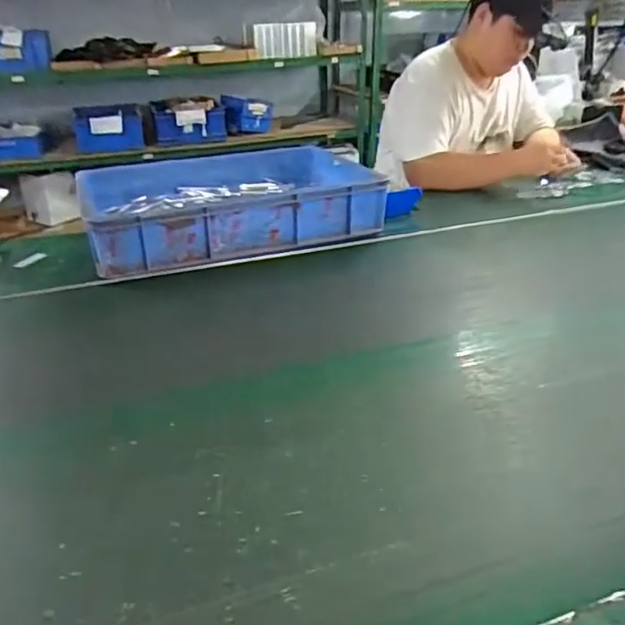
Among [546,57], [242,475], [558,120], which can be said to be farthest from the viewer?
[546,57]

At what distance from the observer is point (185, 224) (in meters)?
1.009

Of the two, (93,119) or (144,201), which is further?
(93,119)

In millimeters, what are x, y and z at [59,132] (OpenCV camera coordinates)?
(-1181, -841, 2548)

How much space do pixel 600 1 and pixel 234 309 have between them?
1.553 m

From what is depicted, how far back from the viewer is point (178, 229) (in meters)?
1.010

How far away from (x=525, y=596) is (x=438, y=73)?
1.292 m

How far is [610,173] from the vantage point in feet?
5.242

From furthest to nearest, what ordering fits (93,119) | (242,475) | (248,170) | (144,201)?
1. (93,119)
2. (248,170)
3. (144,201)
4. (242,475)

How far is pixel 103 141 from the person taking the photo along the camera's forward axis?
8.783ft

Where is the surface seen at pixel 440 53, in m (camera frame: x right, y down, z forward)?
(0.337, -0.685, 1.473)

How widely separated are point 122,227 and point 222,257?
19.7cm

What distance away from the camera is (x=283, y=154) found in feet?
4.524

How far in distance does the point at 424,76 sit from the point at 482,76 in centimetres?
16.7

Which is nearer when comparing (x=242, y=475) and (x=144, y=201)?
(x=242, y=475)

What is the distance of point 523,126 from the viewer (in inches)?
65.97

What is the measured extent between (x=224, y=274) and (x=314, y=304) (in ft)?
0.655

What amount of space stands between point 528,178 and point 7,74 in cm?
215.9

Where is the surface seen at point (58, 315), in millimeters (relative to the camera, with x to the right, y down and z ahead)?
(-503, 7, 1082)

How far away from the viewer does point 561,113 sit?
1.792 meters

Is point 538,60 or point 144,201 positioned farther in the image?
point 538,60

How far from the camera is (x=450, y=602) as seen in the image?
50.7 centimetres

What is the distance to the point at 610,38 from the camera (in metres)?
1.778
